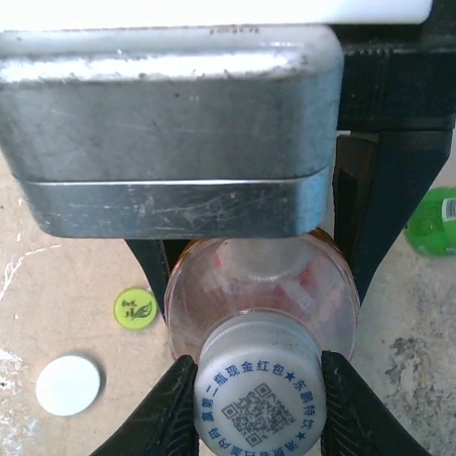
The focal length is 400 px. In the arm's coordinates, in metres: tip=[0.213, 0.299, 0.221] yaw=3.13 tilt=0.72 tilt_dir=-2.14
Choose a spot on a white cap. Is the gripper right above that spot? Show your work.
White cap: pixel (258, 411)
Where the gripper would land: (261, 374)
Offset right in the picture ≈ -0.006 m
Offset up in the picture ≈ -0.005 m
Picture right, in the arm's axes = (cos(yaw), sin(yaw)) = (cos(3.13), sin(3.13)) = (-1.000, 0.012)
Picture up, in the arm's axes = (-sin(yaw), cos(yaw)) = (-0.012, -1.000)
Move = offset right × picture right + offset up × picture up = -0.006 × (-1.000, 0.012) + (-0.005) × (-0.012, -1.000) = (0.006, 0.005) m
Goal = tip + move = (0.213, 0.299) + (0.006, 0.005) = (0.219, 0.304) m
Length of the move = √(0.006² + 0.005²) = 0.008 m
Lined up (within 0.02 m)? 0.008 < 0.02, so yes
